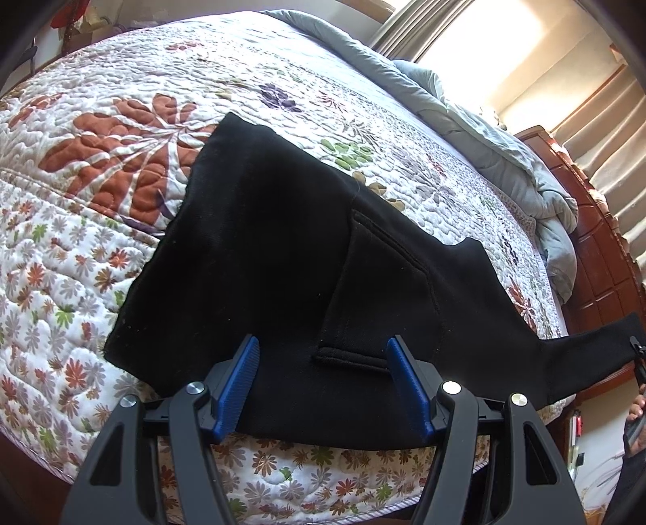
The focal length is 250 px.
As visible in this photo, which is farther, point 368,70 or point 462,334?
point 368,70

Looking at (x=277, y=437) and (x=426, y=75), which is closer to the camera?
(x=277, y=437)

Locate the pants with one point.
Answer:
[594,355]

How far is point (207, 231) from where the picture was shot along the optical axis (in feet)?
0.327

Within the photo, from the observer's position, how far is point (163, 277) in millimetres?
86

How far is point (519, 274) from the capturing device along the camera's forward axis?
44.4cm

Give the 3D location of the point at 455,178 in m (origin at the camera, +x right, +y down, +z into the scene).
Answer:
(0.332, -0.242, 0.523)

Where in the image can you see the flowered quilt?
(101, 226)

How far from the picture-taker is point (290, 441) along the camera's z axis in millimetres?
99

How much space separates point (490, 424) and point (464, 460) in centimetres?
2.8

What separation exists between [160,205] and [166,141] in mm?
65

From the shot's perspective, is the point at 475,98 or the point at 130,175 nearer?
the point at 130,175

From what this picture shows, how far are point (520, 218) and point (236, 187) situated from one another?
41.36 inches

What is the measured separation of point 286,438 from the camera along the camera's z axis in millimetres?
98

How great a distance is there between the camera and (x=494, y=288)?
0.261 metres

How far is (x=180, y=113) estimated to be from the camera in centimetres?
16.1

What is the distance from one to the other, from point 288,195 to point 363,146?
0.786 feet

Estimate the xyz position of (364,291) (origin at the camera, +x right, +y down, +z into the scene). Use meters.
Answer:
(0.025, 0.010, 0.147)

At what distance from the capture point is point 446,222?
0.330 meters
